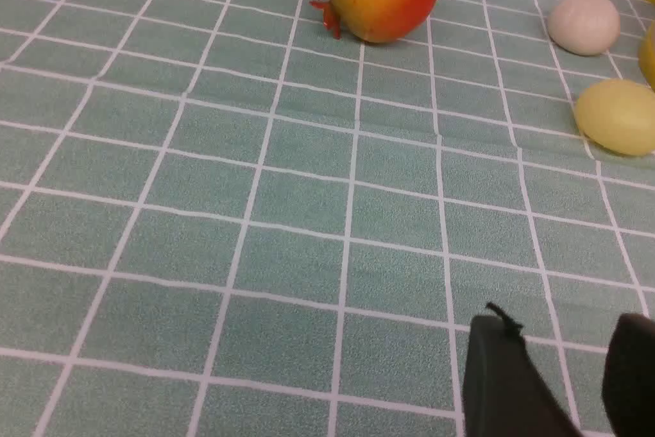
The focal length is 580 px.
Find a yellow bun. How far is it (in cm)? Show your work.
Location: (623, 117)
Opposite edges: (609, 150), (636, 83)
Size in the image = sqrt((636 - 609)**2 + (150 - 83)**2) = 72 px
Real size ~ 4.2 cm
Distance from the camera = focal length * real size / size in the image = 580 * 4.2 / 72 = 33.8 cm
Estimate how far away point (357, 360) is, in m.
0.234
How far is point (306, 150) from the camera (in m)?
0.314
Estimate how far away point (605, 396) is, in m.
0.119
